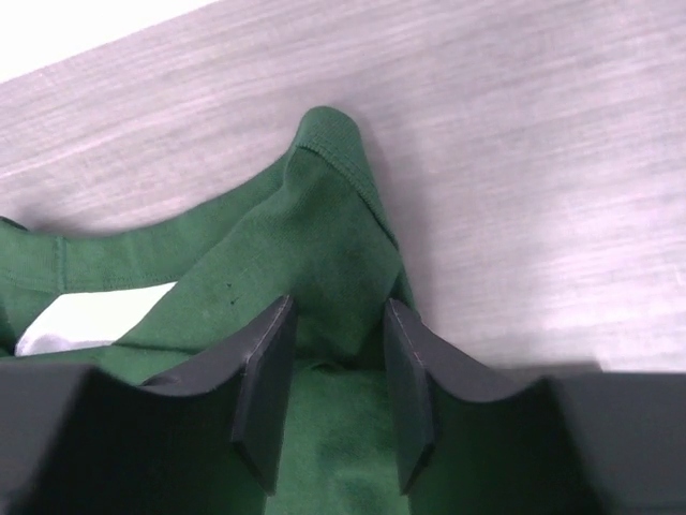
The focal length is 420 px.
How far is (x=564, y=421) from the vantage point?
34 millimetres

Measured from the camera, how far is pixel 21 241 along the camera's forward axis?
17.7 cm

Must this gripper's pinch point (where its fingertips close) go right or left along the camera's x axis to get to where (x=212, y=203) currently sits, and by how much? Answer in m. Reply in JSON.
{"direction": "left", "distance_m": 0.048}

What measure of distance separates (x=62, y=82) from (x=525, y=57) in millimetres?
185

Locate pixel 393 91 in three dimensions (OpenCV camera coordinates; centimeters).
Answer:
(1.7, -5.7, 14.3)

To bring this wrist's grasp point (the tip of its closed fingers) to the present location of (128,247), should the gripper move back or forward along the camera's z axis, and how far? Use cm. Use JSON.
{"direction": "forward", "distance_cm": 2.2}

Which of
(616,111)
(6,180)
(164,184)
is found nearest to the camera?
(616,111)

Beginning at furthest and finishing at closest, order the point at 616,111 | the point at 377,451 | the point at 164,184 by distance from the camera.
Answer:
the point at 164,184 → the point at 377,451 → the point at 616,111

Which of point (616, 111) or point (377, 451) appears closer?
point (616, 111)

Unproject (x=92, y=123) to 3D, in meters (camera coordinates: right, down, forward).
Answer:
(-0.107, -0.056, 0.176)

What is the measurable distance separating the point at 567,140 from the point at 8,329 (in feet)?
0.790

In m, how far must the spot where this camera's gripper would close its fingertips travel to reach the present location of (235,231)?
0.046

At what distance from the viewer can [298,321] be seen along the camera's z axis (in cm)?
15.2

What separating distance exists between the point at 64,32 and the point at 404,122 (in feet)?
0.497

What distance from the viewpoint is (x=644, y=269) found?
0.421 feet

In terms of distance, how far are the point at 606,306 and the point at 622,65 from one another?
0.074 meters

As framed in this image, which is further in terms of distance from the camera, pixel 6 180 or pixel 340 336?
pixel 6 180

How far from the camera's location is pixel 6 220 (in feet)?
0.592

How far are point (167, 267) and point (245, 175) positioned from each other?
1.96 inches

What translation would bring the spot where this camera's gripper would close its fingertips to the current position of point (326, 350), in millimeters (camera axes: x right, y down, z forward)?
(-4, 16, 3)

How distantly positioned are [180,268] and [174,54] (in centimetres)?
8.5

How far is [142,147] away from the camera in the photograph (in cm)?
17.1

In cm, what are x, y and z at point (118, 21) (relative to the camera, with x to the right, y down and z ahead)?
(-9.3, -9.6, 17.0)

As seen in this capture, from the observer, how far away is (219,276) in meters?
0.157

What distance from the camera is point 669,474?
0.030m

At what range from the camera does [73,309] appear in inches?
7.12

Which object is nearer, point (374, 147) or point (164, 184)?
point (374, 147)
